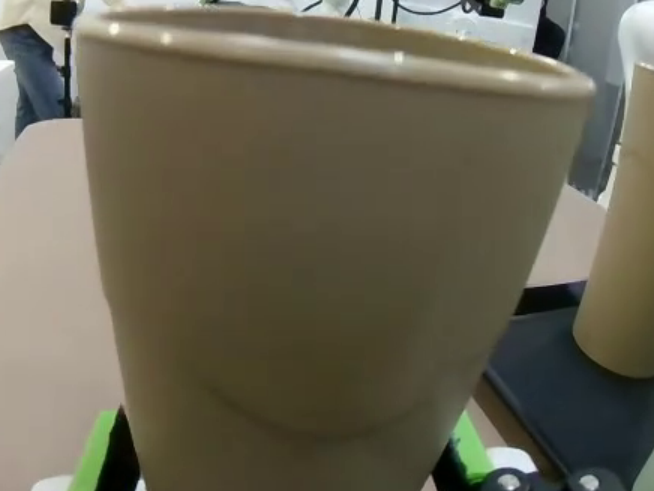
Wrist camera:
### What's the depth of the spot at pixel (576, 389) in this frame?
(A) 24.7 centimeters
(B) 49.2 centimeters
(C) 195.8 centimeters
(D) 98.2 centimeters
A

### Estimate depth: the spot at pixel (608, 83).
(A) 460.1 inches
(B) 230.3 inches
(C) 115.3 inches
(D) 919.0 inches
C

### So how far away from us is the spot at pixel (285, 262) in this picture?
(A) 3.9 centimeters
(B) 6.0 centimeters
B

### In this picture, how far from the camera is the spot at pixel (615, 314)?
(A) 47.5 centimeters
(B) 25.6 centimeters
B

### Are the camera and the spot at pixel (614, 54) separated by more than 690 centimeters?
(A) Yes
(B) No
B

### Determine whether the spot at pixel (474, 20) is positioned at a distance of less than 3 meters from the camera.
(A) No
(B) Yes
B

